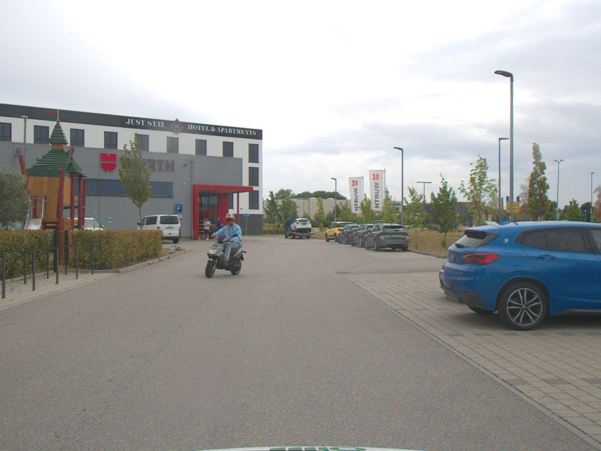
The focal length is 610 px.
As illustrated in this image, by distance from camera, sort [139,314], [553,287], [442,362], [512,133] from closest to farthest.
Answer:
[442,362] → [553,287] → [139,314] → [512,133]

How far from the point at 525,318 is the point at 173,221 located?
119 ft

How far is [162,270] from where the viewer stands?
18546 millimetres

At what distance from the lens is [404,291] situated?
44.9ft

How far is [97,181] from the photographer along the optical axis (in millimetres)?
45622

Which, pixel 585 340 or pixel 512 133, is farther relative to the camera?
pixel 512 133

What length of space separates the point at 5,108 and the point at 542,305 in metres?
72.0

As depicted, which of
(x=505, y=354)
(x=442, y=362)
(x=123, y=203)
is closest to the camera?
(x=442, y=362)

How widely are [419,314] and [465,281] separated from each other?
4.01 feet

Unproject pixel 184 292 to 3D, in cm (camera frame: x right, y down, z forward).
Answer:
(-245, 135, 1273)

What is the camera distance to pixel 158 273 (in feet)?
58.2

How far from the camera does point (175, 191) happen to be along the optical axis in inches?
1930

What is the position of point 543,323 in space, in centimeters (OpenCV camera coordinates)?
(338, 130, 854)

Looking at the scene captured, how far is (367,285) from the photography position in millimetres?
14766

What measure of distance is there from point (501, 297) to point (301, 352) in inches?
144

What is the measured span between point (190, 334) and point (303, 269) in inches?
466

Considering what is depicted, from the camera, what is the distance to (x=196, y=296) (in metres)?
12.1

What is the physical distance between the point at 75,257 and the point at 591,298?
549 inches

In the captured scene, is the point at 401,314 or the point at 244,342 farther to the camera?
the point at 401,314

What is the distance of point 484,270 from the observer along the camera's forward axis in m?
8.97

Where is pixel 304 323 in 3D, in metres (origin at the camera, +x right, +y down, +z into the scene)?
(0.06, 1.41, 9.17)

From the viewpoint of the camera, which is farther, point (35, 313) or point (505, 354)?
point (35, 313)

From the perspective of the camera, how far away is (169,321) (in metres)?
9.02
